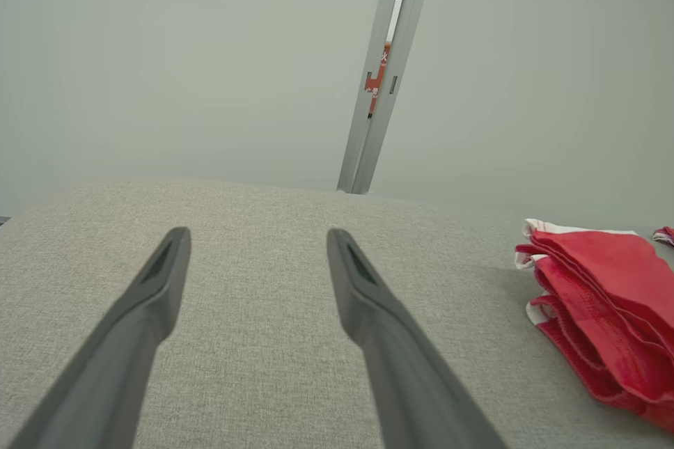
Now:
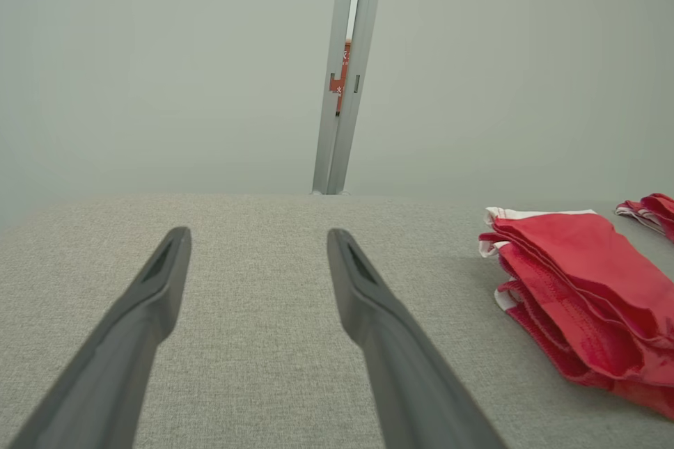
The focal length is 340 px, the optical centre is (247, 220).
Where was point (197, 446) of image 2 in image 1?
[222, 425]
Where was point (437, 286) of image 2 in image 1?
[467, 294]
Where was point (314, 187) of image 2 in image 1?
[339, 185]
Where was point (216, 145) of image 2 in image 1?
[246, 136]
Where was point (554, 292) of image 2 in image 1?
[591, 310]
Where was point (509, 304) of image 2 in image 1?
[540, 319]
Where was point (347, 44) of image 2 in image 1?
[387, 45]
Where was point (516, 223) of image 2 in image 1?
[555, 237]
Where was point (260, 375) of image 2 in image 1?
[285, 363]
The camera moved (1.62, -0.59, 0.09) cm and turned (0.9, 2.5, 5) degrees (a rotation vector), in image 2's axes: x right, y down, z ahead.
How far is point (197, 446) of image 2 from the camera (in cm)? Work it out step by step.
In image 1: (222, 425)
Lens distortion: small
Corrected for the turn = (222, 425) rotated by (-0.9, -2.5, -5) degrees = (225, 435)
Disparity in x = 225 - 197 = 28 px
Pixels from centre = 225 - 247 = -22 px
Depth = (focal length × move right - pixels from centre × move ahead) / disparity = (340 × 1.62 - (-22) × 0.09) / 28 = (550.8 - (-1.98)) / 28 = 552.78 / 28 = 19.7 cm
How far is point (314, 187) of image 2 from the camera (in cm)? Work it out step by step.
In image 1: (339, 185)
Lens distortion: small
Corrected for the turn = (339, 185) rotated by (-0.9, -2.5, -5) degrees = (320, 184)
Disparity in x = 320 - 314 = 6 px, too small to triangulate
Depth by eye ≈ 81.0 cm
